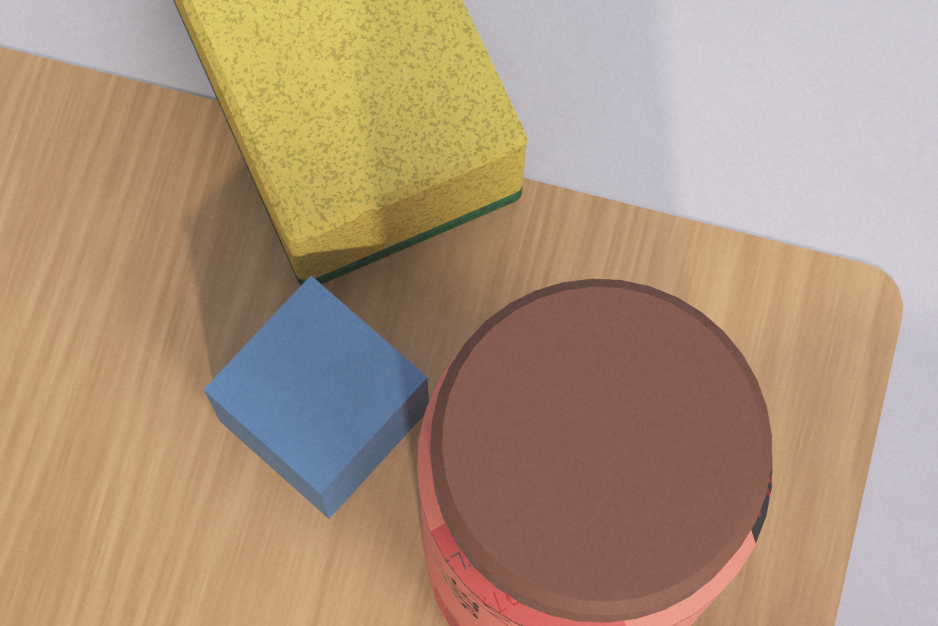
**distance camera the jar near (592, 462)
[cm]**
roughly 37.8 cm

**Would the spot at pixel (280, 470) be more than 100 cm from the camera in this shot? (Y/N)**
N

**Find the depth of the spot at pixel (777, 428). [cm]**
roughly 50.5 cm

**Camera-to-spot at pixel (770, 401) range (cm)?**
roughly 50.6 cm

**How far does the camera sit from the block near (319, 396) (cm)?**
roughly 47.2 cm

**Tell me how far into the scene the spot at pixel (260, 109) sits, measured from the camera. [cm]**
roughly 48.0 cm

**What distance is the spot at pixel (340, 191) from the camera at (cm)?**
roughly 47.5 cm

